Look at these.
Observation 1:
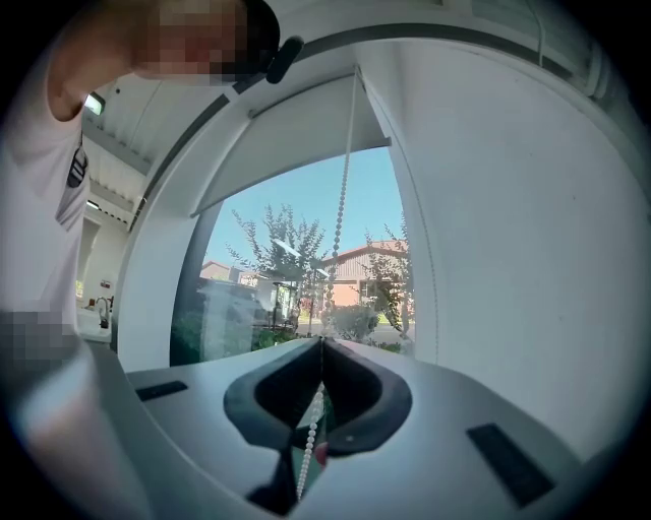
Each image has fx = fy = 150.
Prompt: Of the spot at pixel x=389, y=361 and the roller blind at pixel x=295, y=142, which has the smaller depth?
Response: That's the spot at pixel x=389, y=361.

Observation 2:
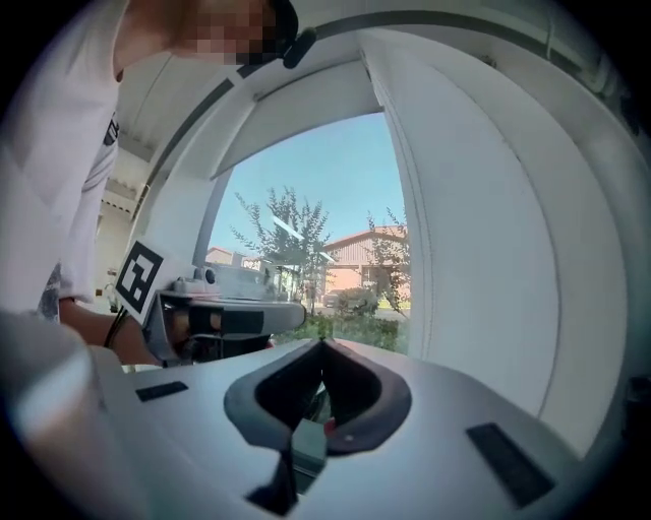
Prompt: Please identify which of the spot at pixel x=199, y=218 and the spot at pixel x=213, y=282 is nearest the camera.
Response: The spot at pixel x=213, y=282, by the look of it.

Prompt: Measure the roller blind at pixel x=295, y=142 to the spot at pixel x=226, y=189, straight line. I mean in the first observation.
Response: approx 27.3 centimetres

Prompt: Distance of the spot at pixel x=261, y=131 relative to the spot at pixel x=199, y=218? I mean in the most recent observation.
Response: ~44.2 centimetres

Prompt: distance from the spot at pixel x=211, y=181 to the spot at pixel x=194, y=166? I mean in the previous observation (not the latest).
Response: Best guess: 10.5 centimetres.

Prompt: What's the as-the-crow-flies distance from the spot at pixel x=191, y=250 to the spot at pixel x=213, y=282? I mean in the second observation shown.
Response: It's about 53.1 centimetres.

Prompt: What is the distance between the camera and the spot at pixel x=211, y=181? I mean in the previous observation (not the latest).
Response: The camera is 53.8 centimetres from the spot at pixel x=211, y=181.

